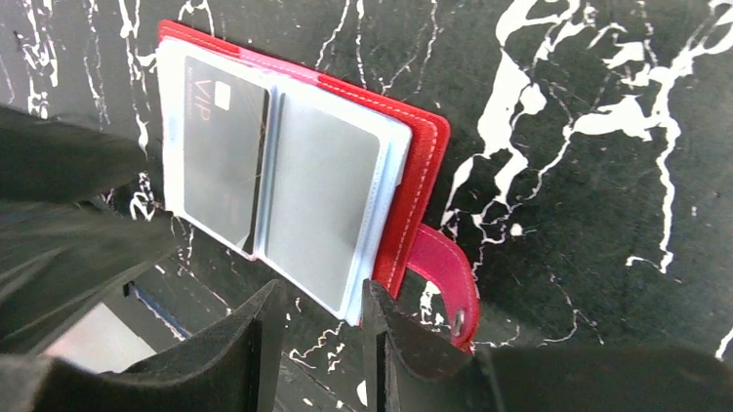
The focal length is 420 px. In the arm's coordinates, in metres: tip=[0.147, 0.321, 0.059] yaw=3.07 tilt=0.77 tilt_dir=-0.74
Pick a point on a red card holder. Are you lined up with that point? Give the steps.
Red card holder: at (416, 248)
Going straight down, the gripper lands at: (371, 255)
Error right in the picture ≈ 0.016 m
Error up in the picture ≈ 0.004 m
Picture right, in the arm's axes = (cos(yaw), sin(yaw)) = (cos(3.07), sin(3.07)) = (-0.997, 0.072)
Picture up, in the arm's axes = (-sin(yaw), cos(yaw)) = (-0.072, -0.997)
Move = error right · picture right + error up · picture up = 0.016 · (-0.997, 0.072) + 0.004 · (-0.072, -0.997) = (-0.016, -0.003) m
Goal = tip + move = (0.147, 0.321) + (-0.016, -0.003) = (0.131, 0.318) m
Length of the move = √((-0.016)² + (-0.003)²) = 0.016 m
Lined up (within 0.02 m)? 0.016 < 0.02, so yes
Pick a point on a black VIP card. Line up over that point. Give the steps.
Black VIP card: at (225, 102)
Going straight down, the gripper lands at: (371, 255)
Error right in the picture ≈ -0.076 m
Error up in the picture ≈ 0.056 m
Picture right, in the arm's axes = (cos(yaw), sin(yaw)) = (cos(3.07), sin(3.07)) = (-0.997, 0.072)
Picture up, in the arm's axes = (-sin(yaw), cos(yaw)) = (-0.072, -0.997)
Move = error right · picture right + error up · picture up = -0.076 · (-0.997, 0.072) + 0.056 · (-0.072, -0.997) = (0.072, -0.061) m
Goal = tip + move = (0.147, 0.321) + (0.072, -0.061) = (0.219, 0.260) m
Length of the move = √(0.072² + (-0.061)²) = 0.094 m
Lined up to begin with (within 0.02 m)? 0.094 ≥ 0.02, so no
